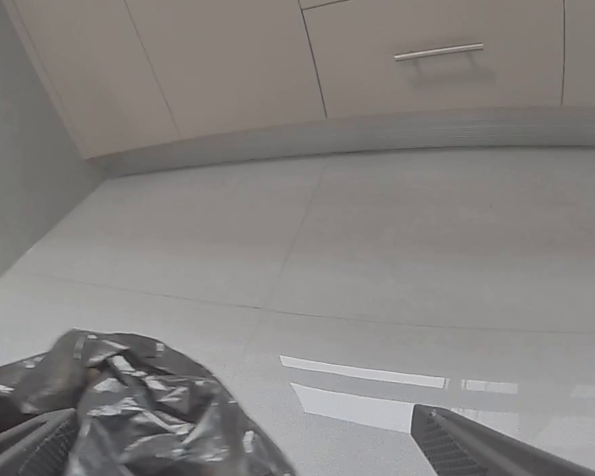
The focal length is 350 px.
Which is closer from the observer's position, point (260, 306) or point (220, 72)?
point (260, 306)

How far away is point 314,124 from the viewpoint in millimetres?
773

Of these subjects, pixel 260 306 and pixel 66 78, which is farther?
pixel 66 78

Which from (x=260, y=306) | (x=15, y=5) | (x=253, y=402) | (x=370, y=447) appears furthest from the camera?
(x=15, y=5)

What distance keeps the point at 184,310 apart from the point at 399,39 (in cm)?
58.6

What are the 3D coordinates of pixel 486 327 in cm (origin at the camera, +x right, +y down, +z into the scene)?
(22.8, 10.5, 40.0)

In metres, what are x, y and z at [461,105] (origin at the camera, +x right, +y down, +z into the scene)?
(0.311, -0.242, 0.617)

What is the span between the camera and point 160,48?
686mm

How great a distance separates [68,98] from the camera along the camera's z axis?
838 mm

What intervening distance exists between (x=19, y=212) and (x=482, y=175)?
112.7 cm

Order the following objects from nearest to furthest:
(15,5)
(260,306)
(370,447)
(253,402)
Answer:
(370,447) → (253,402) → (260,306) → (15,5)

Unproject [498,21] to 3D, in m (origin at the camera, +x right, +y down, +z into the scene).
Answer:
(0.345, -0.351, 0.500)

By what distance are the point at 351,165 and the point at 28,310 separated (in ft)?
2.539

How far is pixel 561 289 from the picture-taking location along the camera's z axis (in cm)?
41.0

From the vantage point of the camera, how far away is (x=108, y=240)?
2.483 ft

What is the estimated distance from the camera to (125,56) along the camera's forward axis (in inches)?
28.21

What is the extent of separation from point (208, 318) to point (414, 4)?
23.98 inches

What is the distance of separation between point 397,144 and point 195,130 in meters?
0.477

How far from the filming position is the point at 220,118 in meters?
0.776

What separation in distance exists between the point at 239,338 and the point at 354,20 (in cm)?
56.0

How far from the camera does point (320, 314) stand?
46.9 cm

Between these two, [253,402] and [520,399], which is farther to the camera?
[253,402]

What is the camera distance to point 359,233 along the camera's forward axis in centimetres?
58.7
